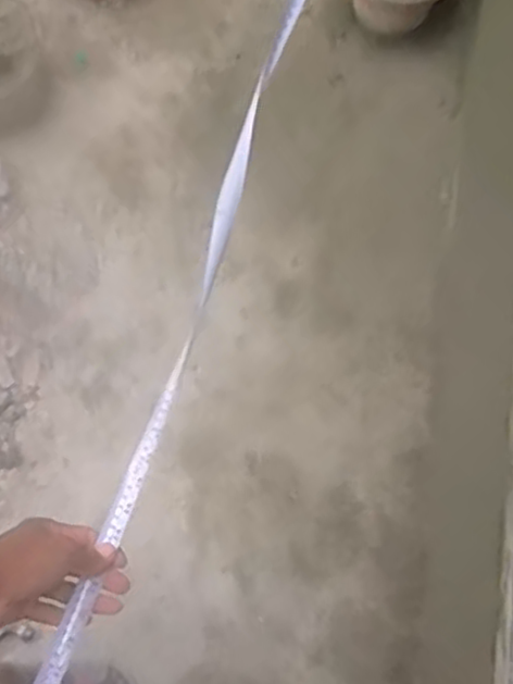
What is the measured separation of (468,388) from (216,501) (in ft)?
1.673

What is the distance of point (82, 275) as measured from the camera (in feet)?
5.083

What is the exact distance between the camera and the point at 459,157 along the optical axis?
1722mm

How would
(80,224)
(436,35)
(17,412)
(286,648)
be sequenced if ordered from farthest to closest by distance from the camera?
(436,35) → (80,224) → (17,412) → (286,648)

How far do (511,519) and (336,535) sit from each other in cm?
44.7

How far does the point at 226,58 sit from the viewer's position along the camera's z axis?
5.666 ft

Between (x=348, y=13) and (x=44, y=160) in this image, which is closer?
(x=44, y=160)

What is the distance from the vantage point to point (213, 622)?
1.307m

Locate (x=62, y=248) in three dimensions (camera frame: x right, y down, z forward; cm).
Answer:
(-38.8, -18.4, 157.2)

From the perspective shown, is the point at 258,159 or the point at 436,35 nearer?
the point at 258,159

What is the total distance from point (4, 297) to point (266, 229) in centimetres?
54.2

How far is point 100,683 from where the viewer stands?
124.0 centimetres

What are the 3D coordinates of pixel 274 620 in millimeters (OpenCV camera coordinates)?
(32, 484, 1322)

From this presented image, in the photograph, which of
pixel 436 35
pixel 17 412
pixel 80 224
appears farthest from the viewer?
pixel 436 35

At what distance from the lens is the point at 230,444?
1.438 metres

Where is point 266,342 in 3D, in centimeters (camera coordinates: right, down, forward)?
(1.9, 0.3, 154.4)

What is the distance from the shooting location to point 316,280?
1607 millimetres

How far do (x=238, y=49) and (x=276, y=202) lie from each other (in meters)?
0.342

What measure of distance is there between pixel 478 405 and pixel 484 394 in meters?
0.022

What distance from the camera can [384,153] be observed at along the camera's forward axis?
1.733m

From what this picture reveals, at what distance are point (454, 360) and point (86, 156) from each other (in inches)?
33.20

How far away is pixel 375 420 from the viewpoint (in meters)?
1.497

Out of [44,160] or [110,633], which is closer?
[110,633]
